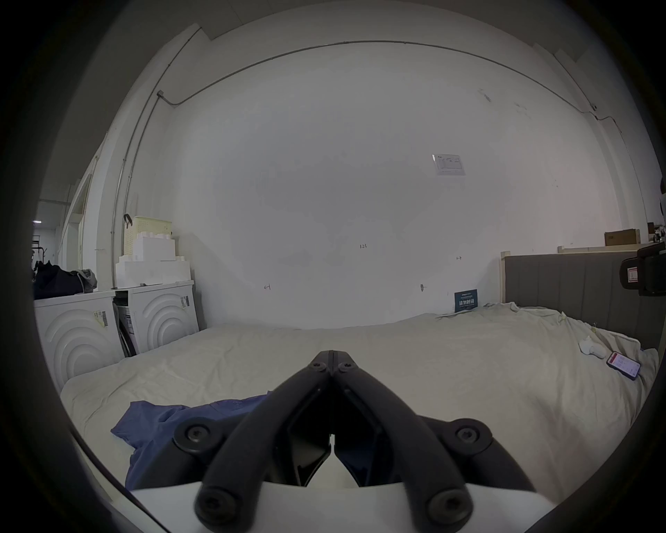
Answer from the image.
The range from the camera to point <314, 377> is 8.2cm.
Looking through the camera, point <301, 175> is about 120.8cm away.
From where the picture was taken, point <260, 325> is about 125.6cm away.
From where the picture was taken, point <400, 229> is about 113.1cm away.
The real-world distance between point <442, 189> and point <326, 261> is approximately 88.3cm.
